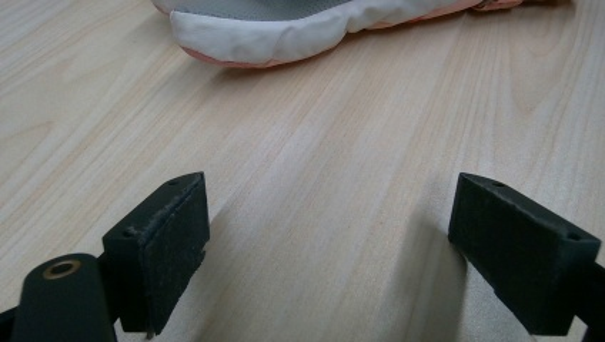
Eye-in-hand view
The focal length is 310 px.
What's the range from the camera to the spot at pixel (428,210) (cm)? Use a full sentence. The camera is separated from the spot at pixel (428,210) by 10.9 centimeters.
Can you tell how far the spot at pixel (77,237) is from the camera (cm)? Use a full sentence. The distance from the camera to the spot at pixel (77,237) is 10.3 centimeters.
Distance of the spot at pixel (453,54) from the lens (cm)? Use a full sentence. The distance between the lens and the spot at pixel (453,54) is 14.5 centimeters.
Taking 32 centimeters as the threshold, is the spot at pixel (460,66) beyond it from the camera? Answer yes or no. no
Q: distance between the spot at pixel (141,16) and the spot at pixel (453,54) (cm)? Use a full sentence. The spot at pixel (453,54) lies at a distance from the spot at pixel (141,16) of about 15.6 centimeters.
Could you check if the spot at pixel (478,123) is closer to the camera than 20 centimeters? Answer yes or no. yes
